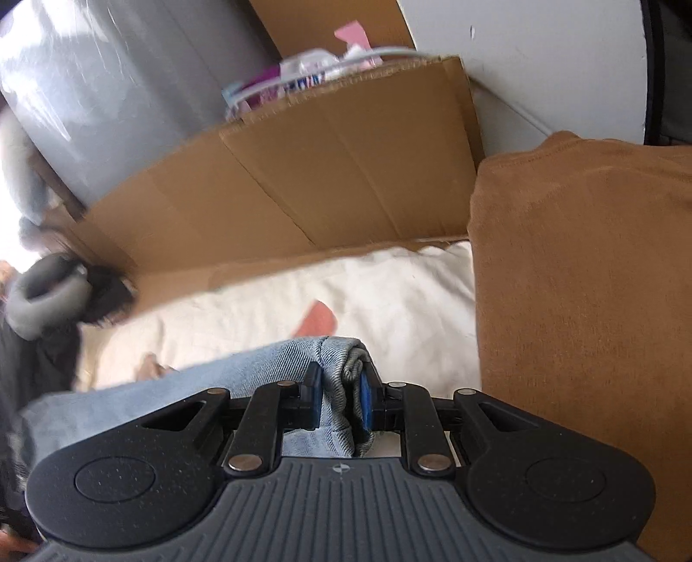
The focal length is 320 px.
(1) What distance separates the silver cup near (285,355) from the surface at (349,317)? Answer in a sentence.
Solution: I can't spot any silver cup.
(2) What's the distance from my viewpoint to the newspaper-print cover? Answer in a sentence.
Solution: I don't see any newspaper-print cover in this image.
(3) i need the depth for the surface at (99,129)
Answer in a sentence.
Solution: From the viewpoint of this photo, the surface at (99,129) is 36.8 cm away.
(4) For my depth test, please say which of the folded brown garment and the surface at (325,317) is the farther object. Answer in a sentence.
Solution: Out of the folded brown garment and the surface at (325,317), the one further from the camera is the surface at (325,317).
